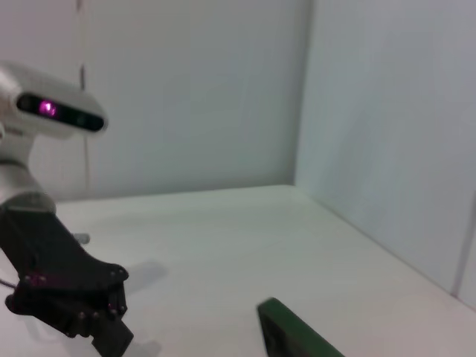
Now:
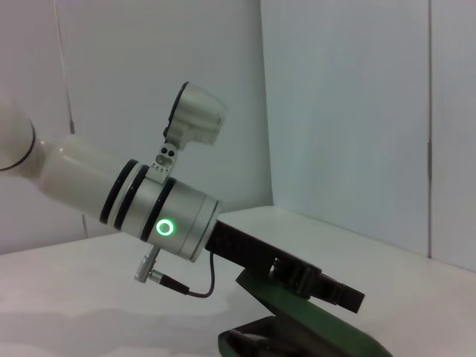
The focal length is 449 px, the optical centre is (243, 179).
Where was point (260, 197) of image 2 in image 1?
[282, 176]
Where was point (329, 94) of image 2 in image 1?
[384, 83]
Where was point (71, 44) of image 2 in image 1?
out of view
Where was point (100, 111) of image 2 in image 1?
[117, 60]
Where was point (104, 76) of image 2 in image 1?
[125, 20]
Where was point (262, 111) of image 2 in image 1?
[304, 80]
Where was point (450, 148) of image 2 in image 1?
out of view
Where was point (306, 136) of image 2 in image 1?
[347, 123]
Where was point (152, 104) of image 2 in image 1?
[177, 59]
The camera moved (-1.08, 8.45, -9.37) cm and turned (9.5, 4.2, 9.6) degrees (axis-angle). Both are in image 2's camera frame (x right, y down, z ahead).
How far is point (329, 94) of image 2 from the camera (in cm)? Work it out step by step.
Match in image 1: (384, 83)
Lens distortion: small
With the camera's turn undone = (384, 83) rotated by (-9.5, -4.2, -9.6) degrees = (335, 141)
Parallax in y = 141 - 94 = 47 px
Pixels from centre = 141 - 179 = -38 px
Depth = (focal length × move down - pixels from centre × move ahead) / parallax = (449 × 8.45 - (-38) × (-9.37)) / 47 = (3794.05 - 356.06) / 47 = 3437.99 / 47 = 73.1 cm
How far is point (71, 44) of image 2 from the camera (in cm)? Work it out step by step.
Match in image 1: out of view, so can't triangulate
Depth by eye ≈ 69.2 cm
